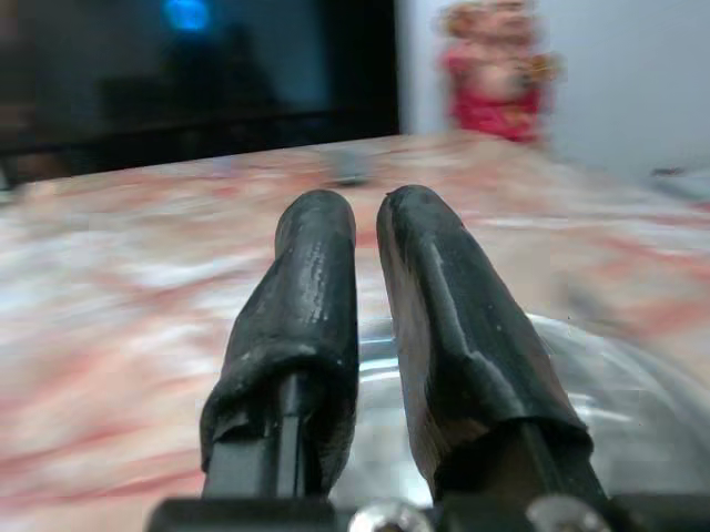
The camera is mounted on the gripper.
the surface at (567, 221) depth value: 51 cm
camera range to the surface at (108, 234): 60 cm
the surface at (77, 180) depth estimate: 93 cm
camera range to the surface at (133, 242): 56 cm
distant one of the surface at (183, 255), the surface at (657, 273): The surface at (183, 255)
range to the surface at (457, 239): 8 cm
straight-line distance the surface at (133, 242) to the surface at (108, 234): 7 cm
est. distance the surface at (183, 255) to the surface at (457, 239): 48 cm
